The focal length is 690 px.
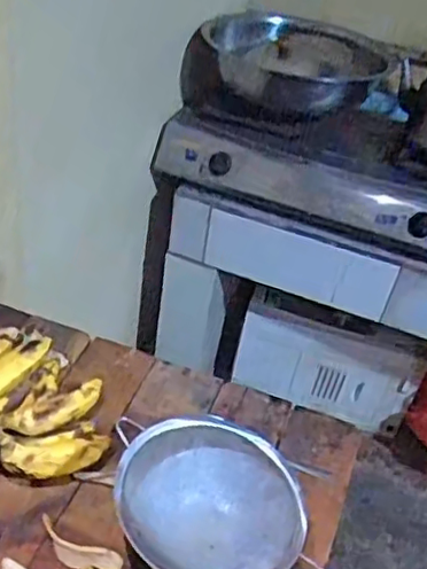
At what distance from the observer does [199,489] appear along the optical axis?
2.111ft

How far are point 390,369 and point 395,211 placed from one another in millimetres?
465

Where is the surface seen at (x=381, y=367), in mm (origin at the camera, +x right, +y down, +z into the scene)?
(409, 205, 1705)

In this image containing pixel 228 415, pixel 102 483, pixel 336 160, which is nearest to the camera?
pixel 102 483

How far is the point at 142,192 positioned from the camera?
150.3cm

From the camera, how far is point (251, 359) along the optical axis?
1784 millimetres

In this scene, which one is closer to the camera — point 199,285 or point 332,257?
point 332,257

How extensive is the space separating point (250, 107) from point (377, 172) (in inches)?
11.11

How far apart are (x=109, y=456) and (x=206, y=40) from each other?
37.98 inches

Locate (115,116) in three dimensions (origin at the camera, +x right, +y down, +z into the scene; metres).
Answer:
(-0.207, -0.347, 1.490)

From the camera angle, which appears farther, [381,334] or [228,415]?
[381,334]

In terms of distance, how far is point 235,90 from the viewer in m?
1.434

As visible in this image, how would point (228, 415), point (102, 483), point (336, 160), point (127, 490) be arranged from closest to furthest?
point (127, 490) < point (102, 483) < point (228, 415) < point (336, 160)

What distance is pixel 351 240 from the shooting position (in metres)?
1.427

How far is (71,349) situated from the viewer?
0.833m

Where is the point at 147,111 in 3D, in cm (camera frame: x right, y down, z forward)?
(-13.8, -35.1, 147.0)

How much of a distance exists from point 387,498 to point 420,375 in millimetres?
314

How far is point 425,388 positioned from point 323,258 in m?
0.455

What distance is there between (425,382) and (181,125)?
816 millimetres

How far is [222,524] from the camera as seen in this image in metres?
0.628

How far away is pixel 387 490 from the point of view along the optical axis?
1.705m

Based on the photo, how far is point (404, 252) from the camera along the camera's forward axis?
1.391 m

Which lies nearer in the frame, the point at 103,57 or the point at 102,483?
the point at 102,483
